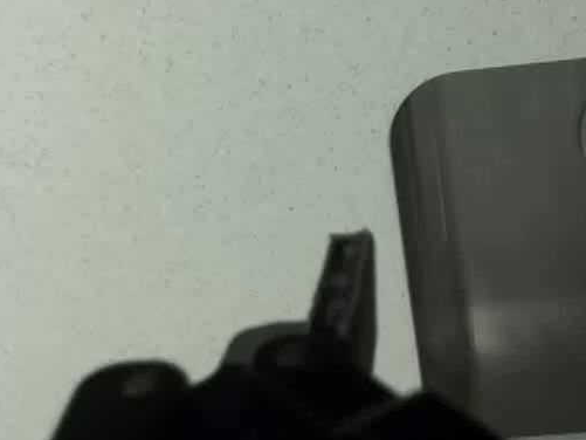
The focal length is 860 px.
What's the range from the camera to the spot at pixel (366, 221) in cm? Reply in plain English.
Seen from the camera, the spot at pixel (366, 221) lies at a depth of 53.0 centimetres.
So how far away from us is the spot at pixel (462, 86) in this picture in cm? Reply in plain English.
The spot at pixel (462, 86) sits 48.3 centimetres from the camera.
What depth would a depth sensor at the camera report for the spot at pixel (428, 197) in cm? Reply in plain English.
The spot at pixel (428, 197) has a depth from the camera of 51.7 centimetres.
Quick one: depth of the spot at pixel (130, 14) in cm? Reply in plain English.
From the lens, the spot at pixel (130, 14) is about 49.9 centimetres away.
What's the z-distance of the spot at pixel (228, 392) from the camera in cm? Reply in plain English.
The estimated depth of the spot at pixel (228, 392) from the camera is 12.0 centimetres.
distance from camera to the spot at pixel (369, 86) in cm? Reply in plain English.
The estimated depth of the spot at pixel (369, 86) from the camera is 49.3 centimetres.
